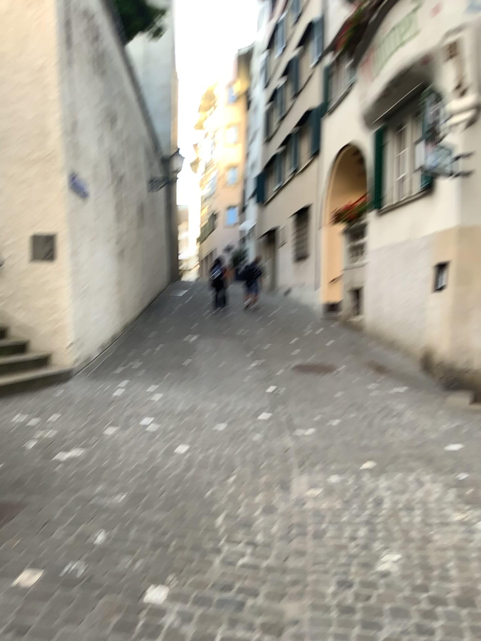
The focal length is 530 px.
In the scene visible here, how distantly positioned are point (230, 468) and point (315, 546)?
1.13m

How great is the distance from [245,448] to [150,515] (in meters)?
1.29

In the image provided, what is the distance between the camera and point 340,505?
131 inches

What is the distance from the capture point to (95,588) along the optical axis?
230 centimetres

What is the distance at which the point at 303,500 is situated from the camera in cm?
337

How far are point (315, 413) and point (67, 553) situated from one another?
9.26ft

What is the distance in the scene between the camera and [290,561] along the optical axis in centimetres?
263

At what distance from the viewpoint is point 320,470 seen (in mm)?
3838

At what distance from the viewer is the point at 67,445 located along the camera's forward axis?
4.21 meters

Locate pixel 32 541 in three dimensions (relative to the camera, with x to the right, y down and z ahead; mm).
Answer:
(-1042, 1145, 2678)

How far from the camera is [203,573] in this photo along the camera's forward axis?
2477 mm

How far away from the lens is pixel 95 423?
4902mm

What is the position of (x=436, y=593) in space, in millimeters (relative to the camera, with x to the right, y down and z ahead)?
(867, 1236, 2348)

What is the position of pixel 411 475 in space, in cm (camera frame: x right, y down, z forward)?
(121, 115, 375)

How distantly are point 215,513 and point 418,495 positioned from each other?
4.37 feet

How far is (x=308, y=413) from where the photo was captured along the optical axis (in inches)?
194
